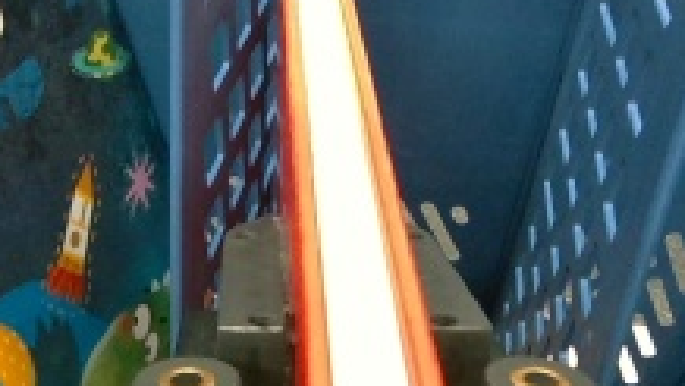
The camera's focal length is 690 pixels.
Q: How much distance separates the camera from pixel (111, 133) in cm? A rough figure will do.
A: 21 centimetres
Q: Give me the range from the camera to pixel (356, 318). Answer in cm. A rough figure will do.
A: 7 centimetres
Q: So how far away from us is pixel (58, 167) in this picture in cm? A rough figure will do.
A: 19 centimetres
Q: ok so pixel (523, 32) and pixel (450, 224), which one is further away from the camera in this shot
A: pixel (450, 224)
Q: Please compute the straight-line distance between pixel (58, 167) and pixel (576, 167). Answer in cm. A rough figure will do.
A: 14 centimetres
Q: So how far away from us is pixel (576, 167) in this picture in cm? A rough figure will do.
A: 17 centimetres
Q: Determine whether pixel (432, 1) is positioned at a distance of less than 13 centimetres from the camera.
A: no
